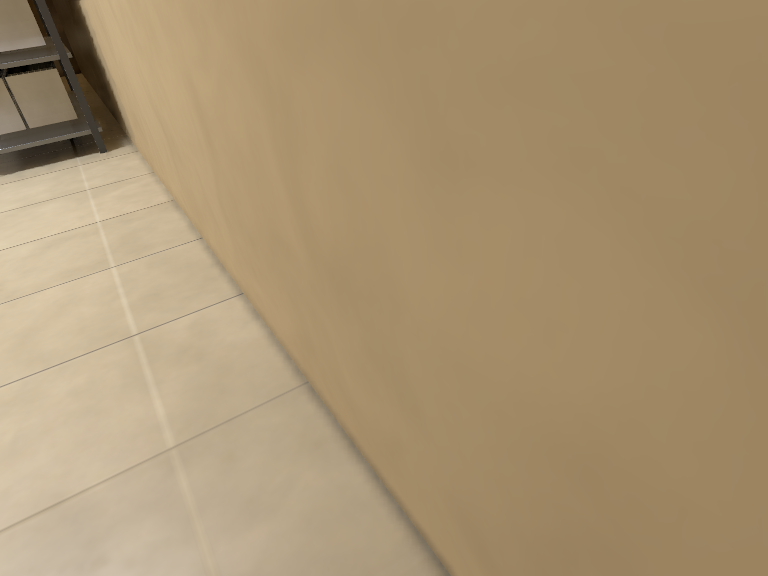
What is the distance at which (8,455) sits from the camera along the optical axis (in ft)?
4.433

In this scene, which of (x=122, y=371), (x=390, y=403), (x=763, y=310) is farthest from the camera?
(x=122, y=371)

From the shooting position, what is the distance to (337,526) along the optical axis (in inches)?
42.95

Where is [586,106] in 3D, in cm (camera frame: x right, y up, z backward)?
(13.7, 12.3, -33.6)

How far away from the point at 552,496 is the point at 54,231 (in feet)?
9.286

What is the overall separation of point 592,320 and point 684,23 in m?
0.217

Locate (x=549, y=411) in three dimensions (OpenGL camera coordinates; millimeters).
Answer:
(166, -124, -500)

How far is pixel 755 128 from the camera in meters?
0.256

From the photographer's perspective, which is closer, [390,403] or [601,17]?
[601,17]

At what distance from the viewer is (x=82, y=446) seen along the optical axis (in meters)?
1.352

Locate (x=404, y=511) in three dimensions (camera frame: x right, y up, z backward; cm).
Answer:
(4.5, -49.3, -109.8)

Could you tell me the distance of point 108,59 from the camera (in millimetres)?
3064

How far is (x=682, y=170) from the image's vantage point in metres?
0.297

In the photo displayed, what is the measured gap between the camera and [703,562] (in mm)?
398

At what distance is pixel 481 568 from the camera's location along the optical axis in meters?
0.824

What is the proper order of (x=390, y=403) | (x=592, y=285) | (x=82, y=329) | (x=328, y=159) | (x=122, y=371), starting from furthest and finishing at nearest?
1. (x=82, y=329)
2. (x=122, y=371)
3. (x=390, y=403)
4. (x=328, y=159)
5. (x=592, y=285)

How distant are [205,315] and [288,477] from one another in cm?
82.1

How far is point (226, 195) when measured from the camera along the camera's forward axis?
149.3 centimetres

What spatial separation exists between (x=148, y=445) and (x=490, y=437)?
1067 mm

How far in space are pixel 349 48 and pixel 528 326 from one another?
1.220 ft

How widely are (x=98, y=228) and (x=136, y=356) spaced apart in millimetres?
1236

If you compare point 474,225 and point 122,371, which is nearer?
point 474,225

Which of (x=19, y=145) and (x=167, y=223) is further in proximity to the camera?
(x=19, y=145)
